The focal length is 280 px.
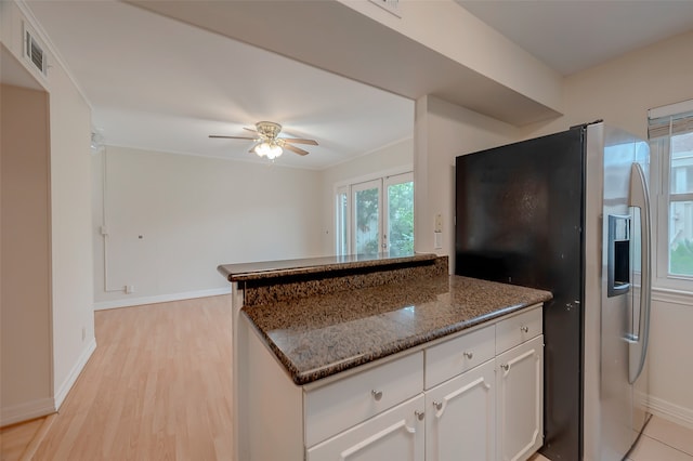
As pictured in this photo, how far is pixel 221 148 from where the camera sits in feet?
14.3

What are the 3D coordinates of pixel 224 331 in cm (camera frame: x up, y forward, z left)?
(-120, 329, 145)

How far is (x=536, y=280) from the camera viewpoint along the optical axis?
1541 millimetres

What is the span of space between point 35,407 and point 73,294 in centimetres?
78

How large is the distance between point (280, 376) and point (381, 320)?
1.31 ft

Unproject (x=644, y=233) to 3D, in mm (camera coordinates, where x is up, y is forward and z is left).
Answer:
(-15, 1487, -1600)

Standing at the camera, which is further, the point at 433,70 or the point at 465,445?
the point at 433,70

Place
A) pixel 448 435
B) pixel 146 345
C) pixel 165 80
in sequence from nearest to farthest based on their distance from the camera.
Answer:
pixel 448 435
pixel 165 80
pixel 146 345

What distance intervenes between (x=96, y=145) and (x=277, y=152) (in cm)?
236

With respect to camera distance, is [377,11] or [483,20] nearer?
[377,11]

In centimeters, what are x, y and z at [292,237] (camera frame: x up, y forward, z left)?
(-14, 571, 110)

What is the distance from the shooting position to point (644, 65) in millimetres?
1843

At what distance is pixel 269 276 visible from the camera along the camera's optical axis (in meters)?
1.20

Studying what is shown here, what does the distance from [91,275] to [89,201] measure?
2.39 ft

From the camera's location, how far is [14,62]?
1.51 meters

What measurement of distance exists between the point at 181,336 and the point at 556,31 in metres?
4.24

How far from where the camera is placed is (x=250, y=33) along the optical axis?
128 cm

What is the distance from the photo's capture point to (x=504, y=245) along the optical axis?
169 centimetres

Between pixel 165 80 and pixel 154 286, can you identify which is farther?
pixel 154 286

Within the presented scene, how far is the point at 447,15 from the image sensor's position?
1465 mm

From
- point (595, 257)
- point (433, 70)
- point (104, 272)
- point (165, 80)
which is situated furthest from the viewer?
point (104, 272)

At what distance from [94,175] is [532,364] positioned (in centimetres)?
545

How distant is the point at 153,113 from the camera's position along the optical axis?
9.64ft
